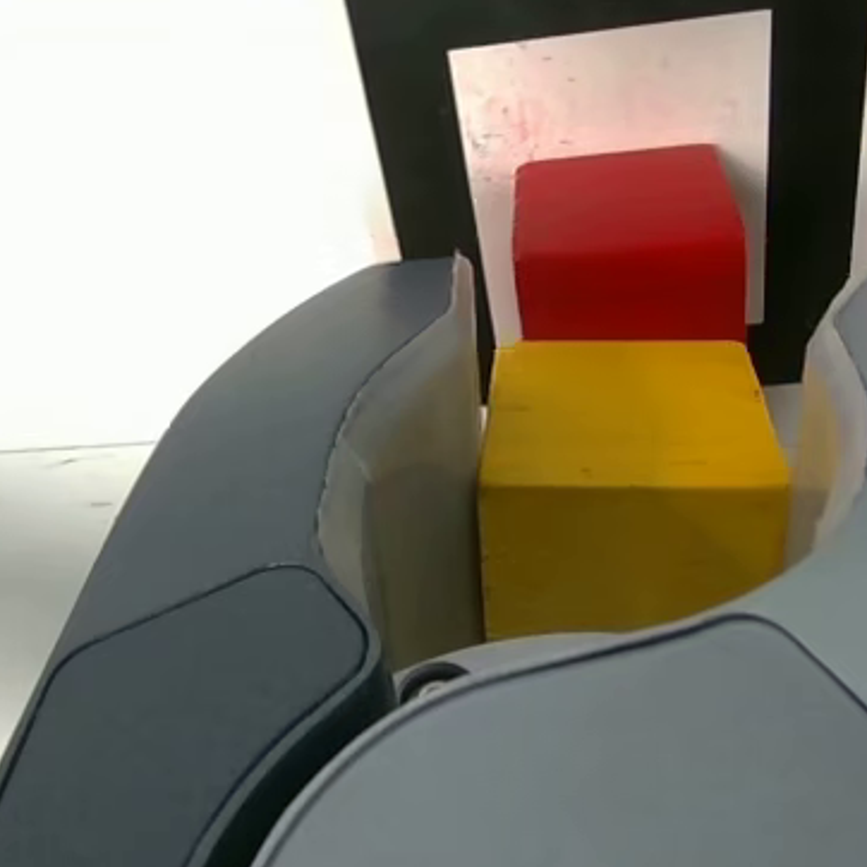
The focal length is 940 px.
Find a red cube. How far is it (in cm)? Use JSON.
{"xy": [623, 240], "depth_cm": 16.2}
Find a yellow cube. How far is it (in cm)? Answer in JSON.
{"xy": [633, 487], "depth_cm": 11.7}
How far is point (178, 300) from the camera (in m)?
0.219
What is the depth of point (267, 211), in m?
0.204
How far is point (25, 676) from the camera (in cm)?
31.1
